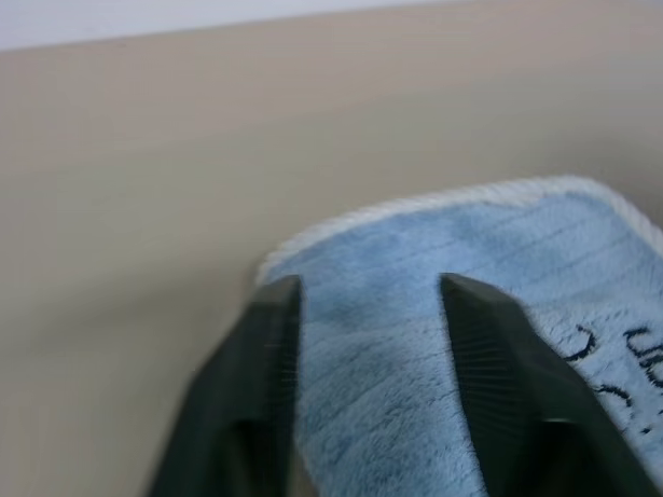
The camera depth at the point at (593, 311) is 16.3 centimetres.
Taking depth into account, the point at (530, 335) and the point at (360, 368) are 7.3 centimetres apart.
The z-distance from the camera to the point at (533, 271) is 17.9 centimetres.
From the viewpoint of this photo, the point at (530, 335) is 7.2 centimetres away.
The estimated depth of the point at (327, 475) from the camera is 11.3 centimetres.
The segment joining the point at (327, 475) and the point at (533, 271) has a length of 12.0 centimetres.
